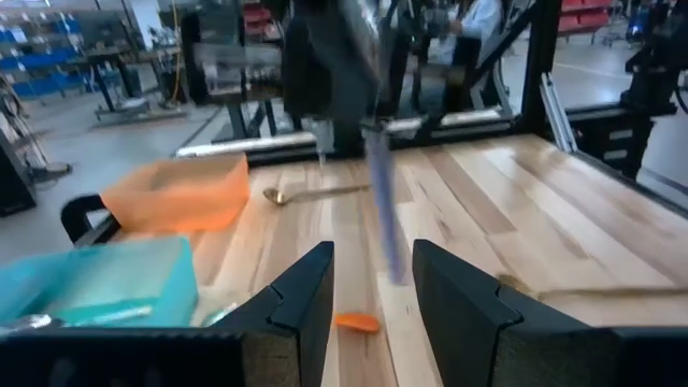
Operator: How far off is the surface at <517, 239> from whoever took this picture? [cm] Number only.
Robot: 39.3
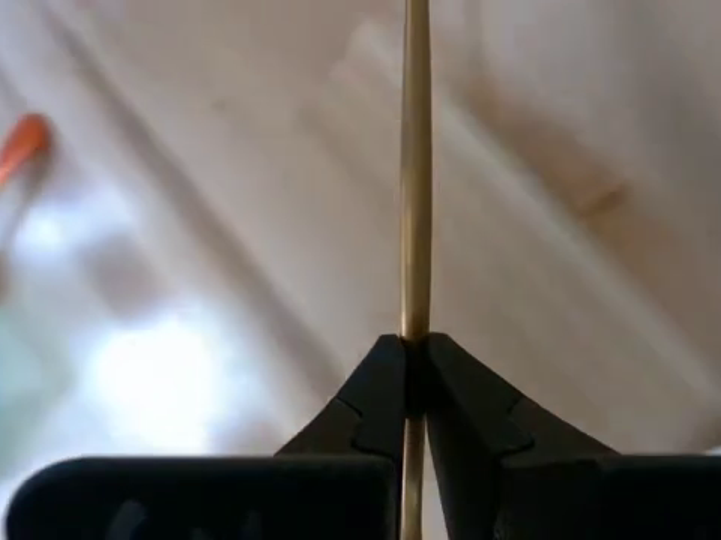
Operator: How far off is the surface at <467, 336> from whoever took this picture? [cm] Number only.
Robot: 13.6
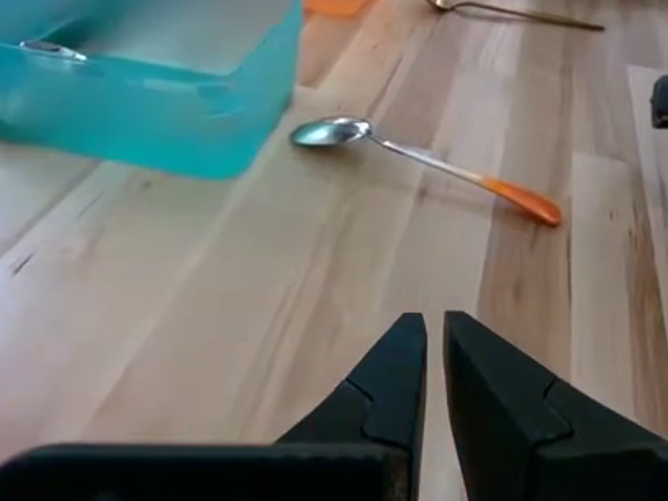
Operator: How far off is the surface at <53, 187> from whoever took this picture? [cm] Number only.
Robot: 29.8
